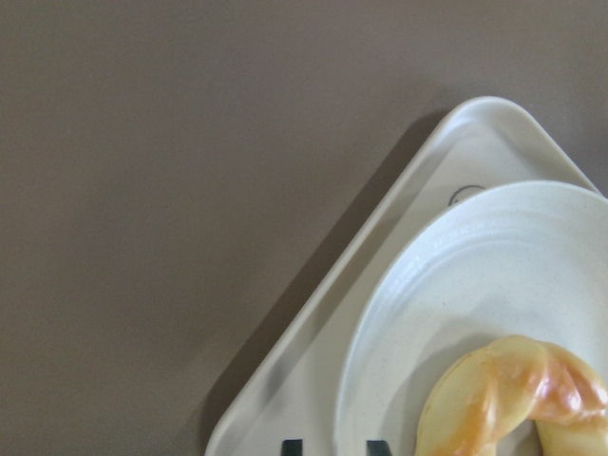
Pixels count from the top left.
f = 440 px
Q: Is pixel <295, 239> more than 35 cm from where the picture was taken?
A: no
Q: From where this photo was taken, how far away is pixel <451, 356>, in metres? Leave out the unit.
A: 0.208
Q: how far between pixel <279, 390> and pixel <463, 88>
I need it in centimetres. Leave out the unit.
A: 16.5
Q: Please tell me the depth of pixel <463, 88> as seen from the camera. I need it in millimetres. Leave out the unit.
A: 216
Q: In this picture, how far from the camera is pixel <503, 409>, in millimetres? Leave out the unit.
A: 179
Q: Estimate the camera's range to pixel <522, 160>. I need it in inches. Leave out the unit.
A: 9.1
